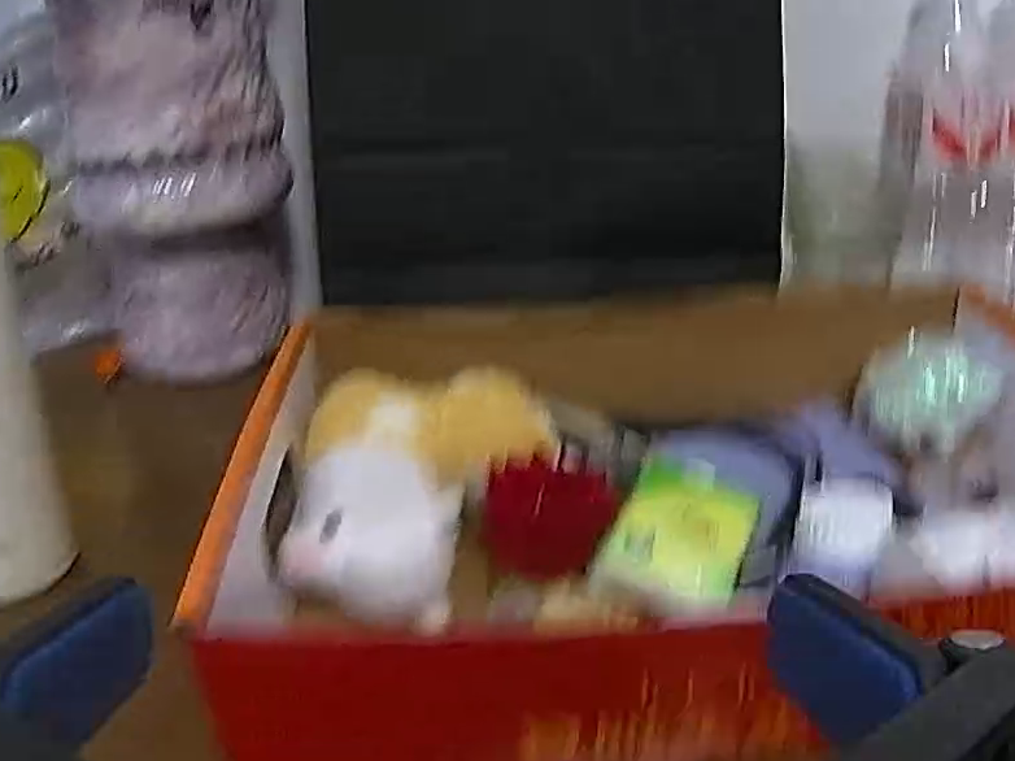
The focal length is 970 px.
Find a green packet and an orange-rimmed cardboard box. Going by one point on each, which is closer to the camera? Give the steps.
Green packet: at (678, 543), depth ~ 33.1 cm
Orange-rimmed cardboard box: at (318, 708), depth ~ 24.4 cm
Comparison: 24.4 < 33.1
Closer: orange-rimmed cardboard box
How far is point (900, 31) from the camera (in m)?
0.562
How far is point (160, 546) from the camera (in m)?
0.401
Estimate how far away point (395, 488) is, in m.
0.344
